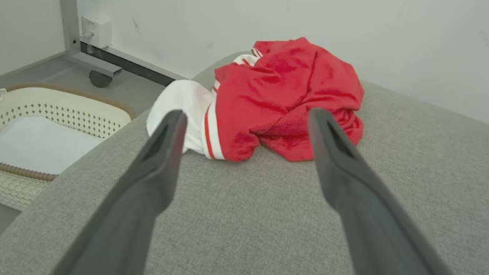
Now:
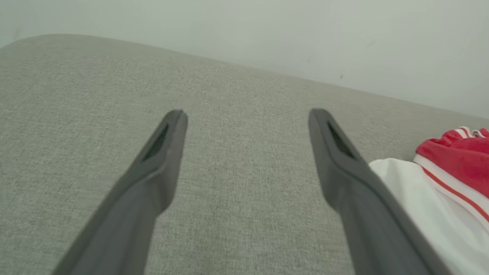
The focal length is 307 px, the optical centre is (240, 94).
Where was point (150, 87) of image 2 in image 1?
hidden
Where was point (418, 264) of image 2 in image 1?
on the gripper
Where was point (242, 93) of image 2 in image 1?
[428, 118]
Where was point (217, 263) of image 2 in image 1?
[437, 230]
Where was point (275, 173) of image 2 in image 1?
[472, 184]
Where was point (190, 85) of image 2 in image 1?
[382, 104]
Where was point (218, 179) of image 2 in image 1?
[425, 176]
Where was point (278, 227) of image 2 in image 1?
[481, 221]
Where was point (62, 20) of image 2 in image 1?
[245, 40]
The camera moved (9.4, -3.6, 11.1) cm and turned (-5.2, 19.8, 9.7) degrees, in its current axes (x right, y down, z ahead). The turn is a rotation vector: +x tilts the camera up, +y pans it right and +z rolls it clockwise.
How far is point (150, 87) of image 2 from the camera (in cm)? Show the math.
Same point in image 1: hidden, so can't triangulate
Estimated depth ≈ 32.4 cm
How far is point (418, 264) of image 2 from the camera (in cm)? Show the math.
Same point in image 1: it moves with the camera, so can't triangulate
Estimated depth ≈ 5.6 cm
